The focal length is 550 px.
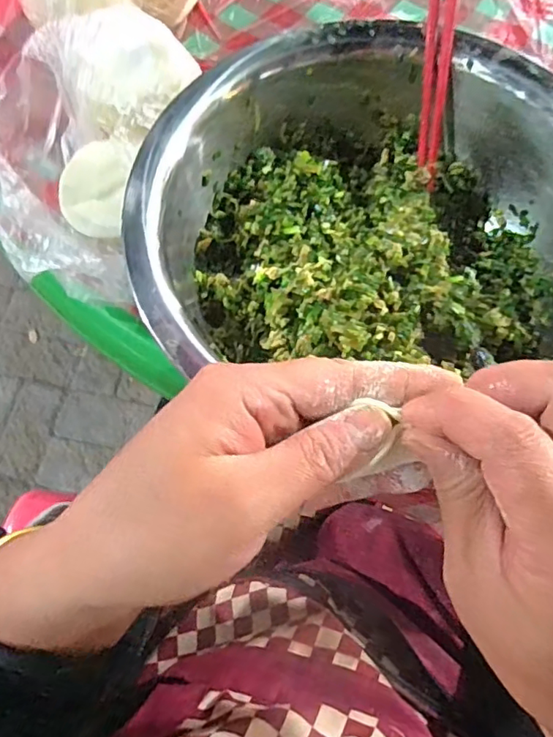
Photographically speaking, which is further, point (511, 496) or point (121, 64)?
point (121, 64)

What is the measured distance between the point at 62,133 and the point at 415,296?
29.9 centimetres

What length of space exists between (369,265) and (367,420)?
0.548ft

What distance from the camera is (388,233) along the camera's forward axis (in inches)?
13.85

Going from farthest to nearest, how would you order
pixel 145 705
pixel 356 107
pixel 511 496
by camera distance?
pixel 356 107 → pixel 145 705 → pixel 511 496

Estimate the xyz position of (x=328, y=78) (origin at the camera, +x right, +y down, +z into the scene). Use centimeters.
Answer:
(3.8, -20.5, 39.2)

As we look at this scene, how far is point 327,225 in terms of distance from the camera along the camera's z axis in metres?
0.376

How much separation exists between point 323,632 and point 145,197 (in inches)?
11.79

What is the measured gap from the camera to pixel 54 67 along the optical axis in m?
0.371

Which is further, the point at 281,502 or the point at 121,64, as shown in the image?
the point at 121,64

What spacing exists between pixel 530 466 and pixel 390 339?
16.9cm

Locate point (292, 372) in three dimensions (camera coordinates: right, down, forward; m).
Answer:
(0.007, 0.001, 0.205)

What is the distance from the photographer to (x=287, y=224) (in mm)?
363

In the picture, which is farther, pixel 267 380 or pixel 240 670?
pixel 240 670

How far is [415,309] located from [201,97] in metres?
0.192

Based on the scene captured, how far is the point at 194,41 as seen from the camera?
523mm

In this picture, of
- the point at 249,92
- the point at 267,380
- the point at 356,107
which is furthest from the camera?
the point at 356,107

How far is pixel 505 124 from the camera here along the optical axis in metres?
0.378

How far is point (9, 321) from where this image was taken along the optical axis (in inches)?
46.80

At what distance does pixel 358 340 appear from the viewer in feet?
1.013

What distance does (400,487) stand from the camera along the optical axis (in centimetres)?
22.4

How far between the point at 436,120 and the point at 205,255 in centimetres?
18.6

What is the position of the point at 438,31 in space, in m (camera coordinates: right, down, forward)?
(0.109, -0.225, 0.366)
